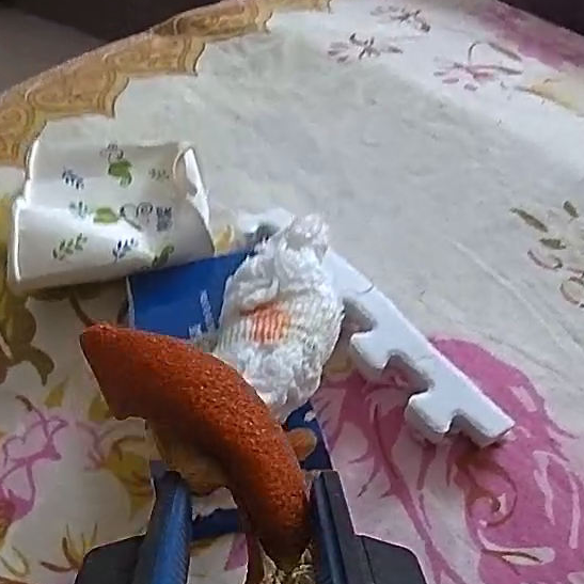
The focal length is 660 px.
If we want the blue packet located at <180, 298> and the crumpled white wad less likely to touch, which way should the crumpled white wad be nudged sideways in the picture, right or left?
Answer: Right.
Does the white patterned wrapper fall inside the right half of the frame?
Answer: No.
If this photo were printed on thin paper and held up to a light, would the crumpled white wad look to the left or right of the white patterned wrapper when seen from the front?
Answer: Right.
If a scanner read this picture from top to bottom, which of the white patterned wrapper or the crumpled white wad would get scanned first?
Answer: The white patterned wrapper.
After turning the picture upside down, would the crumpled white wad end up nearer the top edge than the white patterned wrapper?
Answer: Yes.
